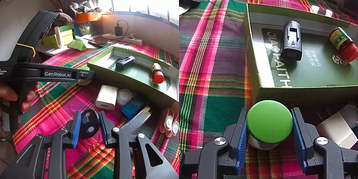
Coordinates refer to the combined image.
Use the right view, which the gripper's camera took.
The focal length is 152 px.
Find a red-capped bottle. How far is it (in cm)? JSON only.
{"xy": [343, 46], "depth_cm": 21.9}
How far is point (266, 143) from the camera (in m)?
0.096
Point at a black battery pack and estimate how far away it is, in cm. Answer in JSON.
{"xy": [291, 41], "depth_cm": 19.1}
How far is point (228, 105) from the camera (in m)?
0.141
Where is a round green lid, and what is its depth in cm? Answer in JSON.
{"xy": [269, 122], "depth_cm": 10.2}
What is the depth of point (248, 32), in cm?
17.0
